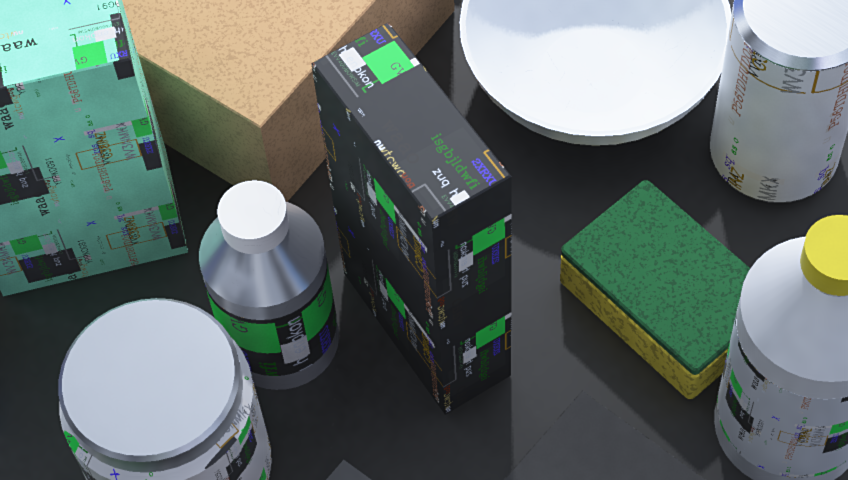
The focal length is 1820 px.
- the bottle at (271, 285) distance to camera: 81 cm.
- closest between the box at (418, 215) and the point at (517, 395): The box at (418, 215).
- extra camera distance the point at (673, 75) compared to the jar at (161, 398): 19 cm.
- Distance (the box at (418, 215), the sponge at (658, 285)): 18 cm.
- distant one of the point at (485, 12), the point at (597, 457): The point at (485, 12).
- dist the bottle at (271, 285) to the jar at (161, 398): 7 cm.
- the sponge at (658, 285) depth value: 87 cm.
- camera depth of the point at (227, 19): 90 cm.
